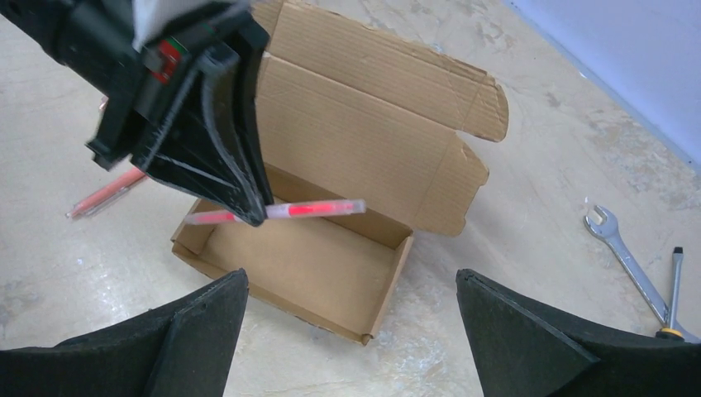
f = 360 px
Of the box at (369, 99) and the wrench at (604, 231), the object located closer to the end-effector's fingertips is the box.
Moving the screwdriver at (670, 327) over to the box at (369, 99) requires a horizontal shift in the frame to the left.
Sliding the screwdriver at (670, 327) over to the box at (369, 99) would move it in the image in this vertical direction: up.
